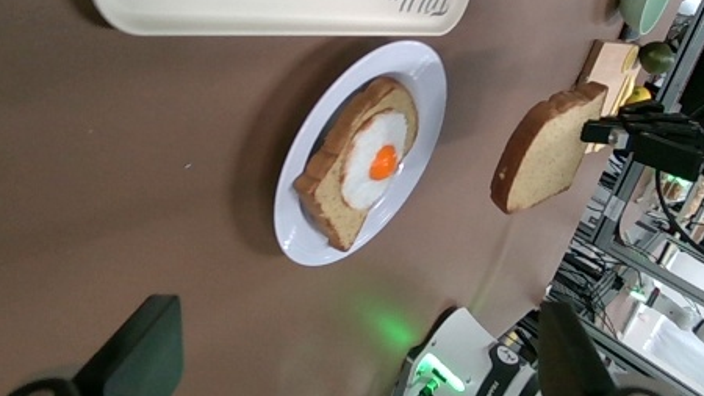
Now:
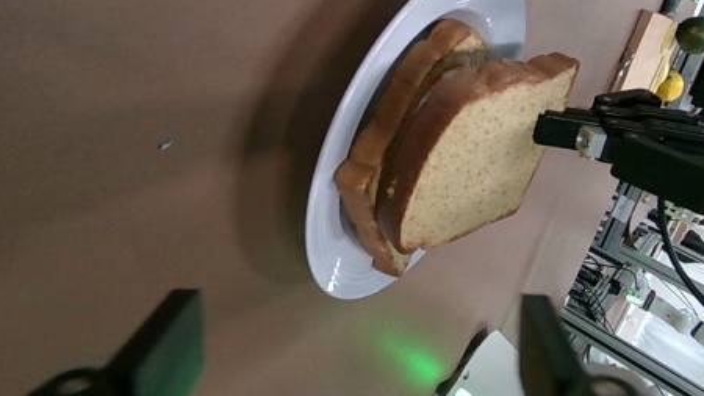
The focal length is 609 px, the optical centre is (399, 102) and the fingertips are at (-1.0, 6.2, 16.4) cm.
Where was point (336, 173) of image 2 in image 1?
[294, 182]
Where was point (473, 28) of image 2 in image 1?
[399, 83]
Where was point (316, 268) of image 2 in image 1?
[284, 244]
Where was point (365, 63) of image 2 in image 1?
[312, 113]
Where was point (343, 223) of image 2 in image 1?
[304, 214]
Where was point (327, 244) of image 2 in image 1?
[292, 228]
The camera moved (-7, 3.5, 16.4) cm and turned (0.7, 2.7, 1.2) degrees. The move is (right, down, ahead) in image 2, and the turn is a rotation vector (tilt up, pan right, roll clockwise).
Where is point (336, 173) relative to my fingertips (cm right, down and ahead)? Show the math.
In image 1: (294, 182)
Lens distortion: small
Without the rotation = (294, 182) rotated by (-0.7, -2.7, -1.2) degrees = (266, 193)
Shift in x = 266 - 336 = -70 px
Pixels from centre = 266 - 399 = -133 px
Depth = (focal length * move right - pixels from centre * move ahead) / shift = (609 * (-7) - (-133) * 16.4) / (-70) = (-4263 - (-2181.2)) / (-70) = -2081.8 / (-70) = 29.7 cm
Right of the camera = (x - centre x) * depth / focal length = (336 - 399) * 29.7 / 609 = -3.1 cm
Down from the camera = (y - centre y) * depth / focal length = (173 - 102) * 29.7 / 609 = 3.5 cm
Offset = (right, down, depth) - fingertips = (-3.1, 3.5, 29.7) - (-1.0, 6.2, 16.4) = (-2.1, -2.7, 13.3) cm
If I closed now, would that point be between the fingertips? no
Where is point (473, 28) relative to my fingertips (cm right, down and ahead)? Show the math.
In image 1: (399, 83)
Lens distortion: small
Without the rotation = (399, 83) rotated by (-0.7, -2.7, -1.2) degrees = (370, 91)
Shift in x = 370 - 473 = -103 px
Pixels from centre = 370 - 399 = -29 px
Depth = (focal length * move right - pixels from centre * move ahead) / shift = (609 * (-7) - (-29) * 16.4) / (-103) = (-4263 - (-475.6)) / (-103) = -3787.4 / (-103) = 36.8 cm
Right of the camera = (x - centre x) * depth / focal length = (473 - 399) * 36.8 / 609 = 4.5 cm
Down from the camera = (y - centre y) * depth / focal length = (28 - 102) * 36.8 / 609 = -4.5 cm
Offset = (right, down, depth) - fingertips = (4.5, -4.5, 36.8) - (-1.0, 6.2, 16.4) = (5.5, -10.7, 20.4) cm
If I closed now, would that point be between the fingertips? no
